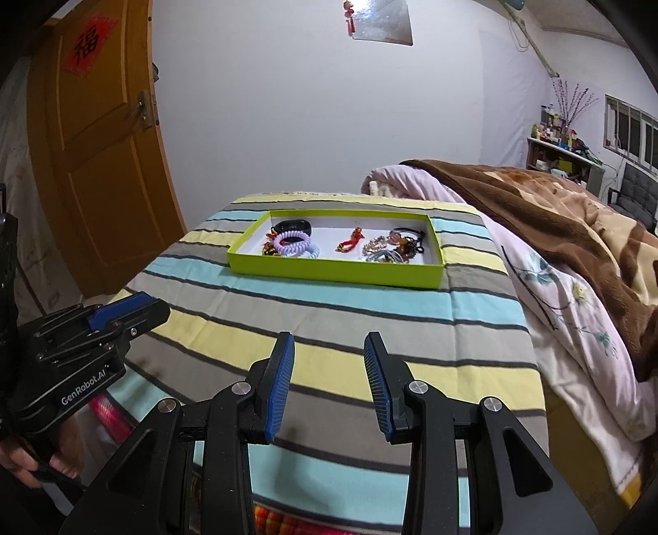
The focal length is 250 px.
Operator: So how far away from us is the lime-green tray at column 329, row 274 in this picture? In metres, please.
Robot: About 0.304m from the camera.
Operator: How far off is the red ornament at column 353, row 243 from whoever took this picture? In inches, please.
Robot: That's 14.6in.
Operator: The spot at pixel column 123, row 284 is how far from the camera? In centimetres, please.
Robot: The camera is 116.9cm from the spot at pixel column 123, row 284.
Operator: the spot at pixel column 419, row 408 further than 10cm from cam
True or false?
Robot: false
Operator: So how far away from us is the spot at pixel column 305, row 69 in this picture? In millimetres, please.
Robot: It's 1018mm away.
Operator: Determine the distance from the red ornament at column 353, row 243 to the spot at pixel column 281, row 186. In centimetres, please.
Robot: It's about 116.2cm.
